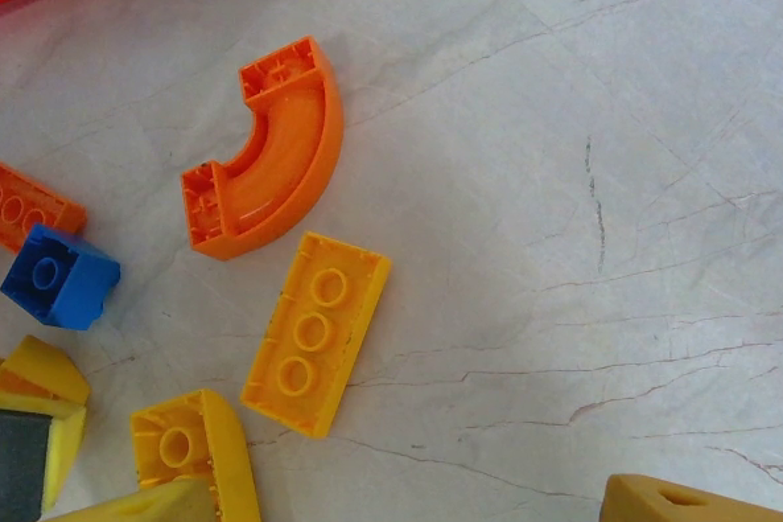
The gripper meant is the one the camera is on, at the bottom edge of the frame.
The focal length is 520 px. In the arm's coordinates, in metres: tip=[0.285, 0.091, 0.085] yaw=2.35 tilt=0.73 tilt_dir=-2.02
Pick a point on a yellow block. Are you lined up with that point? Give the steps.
Yellow block: at (305, 358)
Going straight down, the gripper lands at: (473, 471)
Offset right in the image ≈ -0.055 m
Offset up in the image ≈ 0.037 m
Image right, in the arm's axes = (cos(yaw), sin(yaw)) = (cos(2.35), sin(2.35)) = (-0.703, 0.711)
Image up, in the arm's axes = (-sin(yaw), cos(yaw)) = (-0.711, -0.703)
Move = offset right * image right + offset up * image up = -0.055 * (-0.703, 0.711) + 0.037 * (-0.711, -0.703) = (0.012, -0.065) m
Goal = tip + move = (0.285, 0.091) + (0.012, -0.065) = (0.297, 0.026) m
Length of the move = sqrt(0.012^2 + (-0.065)^2) = 0.066 m
Lined up (within 0.02 m)? 0.066 >= 0.02, so no
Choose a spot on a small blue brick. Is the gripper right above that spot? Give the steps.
Small blue brick: at (58, 279)
Going straight down, the gripper lands at: (473, 471)
Offset right in the image ≈ -0.157 m
Offset up in the image ≈ 0.072 m
Image right, in the arm's axes = (cos(yaw), sin(yaw)) = (cos(2.35), sin(2.35)) = (-0.703, 0.711)
Image up, in the arm's axes = (-sin(yaw), cos(yaw)) = (-0.711, -0.703)
Move = offset right * image right + offset up * image up = -0.157 * (-0.703, 0.711) + 0.072 * (-0.711, -0.703) = (0.059, -0.162) m
Goal = tip + move = (0.285, 0.091) + (0.059, -0.162) = (0.344, -0.071) m
Length of the move = sqrt(0.059^2 + (-0.162)^2) = 0.172 m
Lined up (within 0.02 m)? 0.172 >= 0.02, so no
